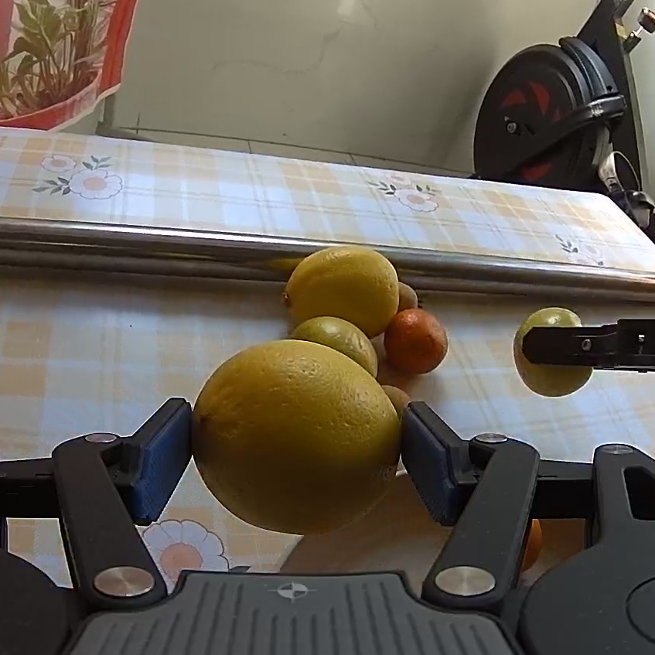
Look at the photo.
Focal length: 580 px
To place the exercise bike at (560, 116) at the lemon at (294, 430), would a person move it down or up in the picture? down
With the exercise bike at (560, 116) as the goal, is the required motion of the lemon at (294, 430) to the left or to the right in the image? right
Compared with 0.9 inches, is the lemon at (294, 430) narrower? no
